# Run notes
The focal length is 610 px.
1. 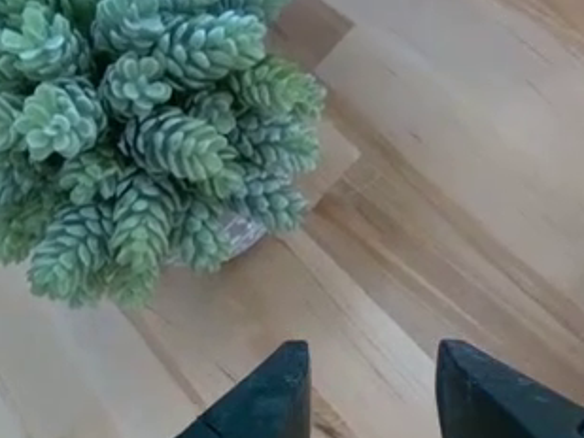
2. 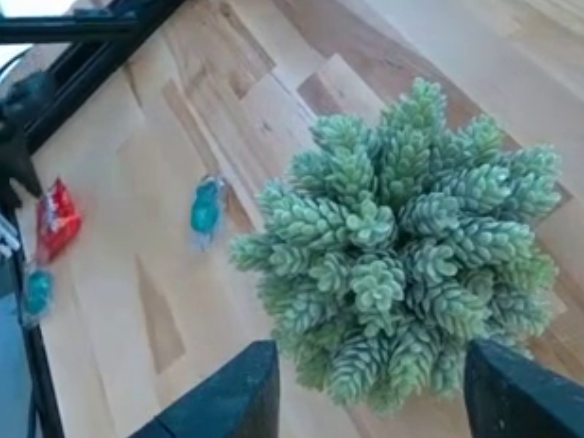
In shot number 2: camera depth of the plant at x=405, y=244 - 0.257 metres.
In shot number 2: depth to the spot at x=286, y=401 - 0.391 metres.
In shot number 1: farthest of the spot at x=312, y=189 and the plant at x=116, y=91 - The spot at x=312, y=189.
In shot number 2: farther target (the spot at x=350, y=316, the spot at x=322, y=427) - The spot at x=322, y=427.
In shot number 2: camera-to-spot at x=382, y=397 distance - 0.258 metres.
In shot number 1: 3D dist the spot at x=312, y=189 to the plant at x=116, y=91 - 0.122 metres.
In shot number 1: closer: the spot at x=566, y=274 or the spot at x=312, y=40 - The spot at x=566, y=274.
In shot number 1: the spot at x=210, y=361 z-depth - 0.284 metres.
